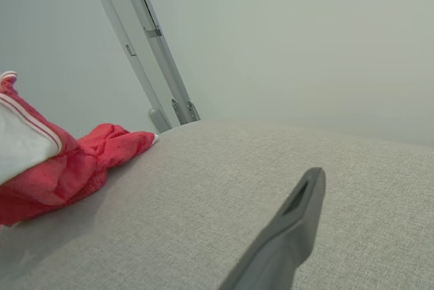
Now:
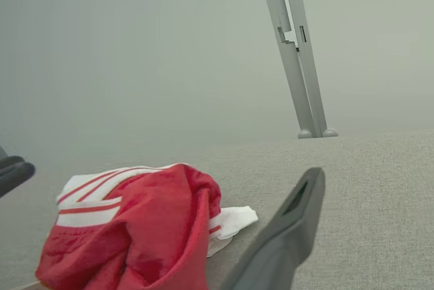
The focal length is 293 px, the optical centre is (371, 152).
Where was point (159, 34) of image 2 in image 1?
[331, 8]
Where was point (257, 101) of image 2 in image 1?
[409, 92]
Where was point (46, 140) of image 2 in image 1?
[218, 91]
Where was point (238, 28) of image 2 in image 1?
[411, 9]
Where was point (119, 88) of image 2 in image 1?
[285, 56]
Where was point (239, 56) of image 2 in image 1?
[403, 41]
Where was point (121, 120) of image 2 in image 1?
[280, 86]
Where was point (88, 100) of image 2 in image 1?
[257, 63]
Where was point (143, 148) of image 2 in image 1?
[292, 115]
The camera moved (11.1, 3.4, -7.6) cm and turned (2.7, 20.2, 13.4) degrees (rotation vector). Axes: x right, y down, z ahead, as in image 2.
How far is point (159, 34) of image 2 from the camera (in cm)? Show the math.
In image 1: (331, 8)
Lens distortion: too large to triangulate
Estimated depth ≈ 68.0 cm
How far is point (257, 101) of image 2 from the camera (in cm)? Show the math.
In image 1: (409, 92)
Lens distortion: small
Corrected for the turn = (409, 92) rotated by (-2.7, -20.2, -13.4) degrees = (292, 110)
Shift in x = 292 - 257 = 35 px
Pixels from centre = 292 - 371 = -79 px
Depth = (focal length * move right - pixels from centre * move ahead) / shift = (293 * 11.1 - (-79) * (-7.6)) / 35 = (3252.3 - 600.4) / 35 = 2651.9 / 35 = 75.8 cm
